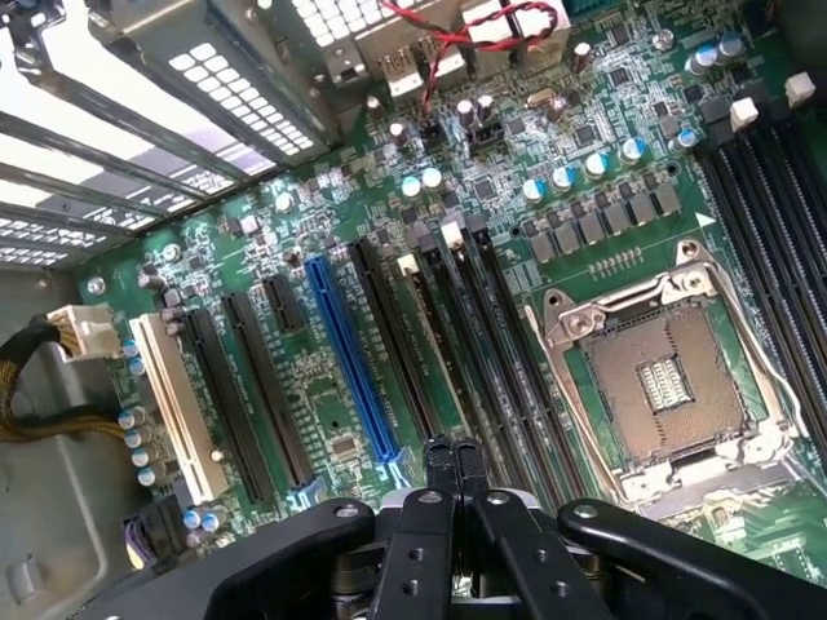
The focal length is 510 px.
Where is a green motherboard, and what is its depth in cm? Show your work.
Position in the image: (429, 291)
Edges: (123, 338), (749, 289)
Apparent span = √((749 − 123)² + (338 − 289)²) = 628 px
Actual span ≈ 27.0 cm
Depth = focal length × actual span / apparent span = 510 × 27.0 / 628 = 21.9 cm
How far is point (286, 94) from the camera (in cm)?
16.7
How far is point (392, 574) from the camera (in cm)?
7.9
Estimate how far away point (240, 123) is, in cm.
17.1
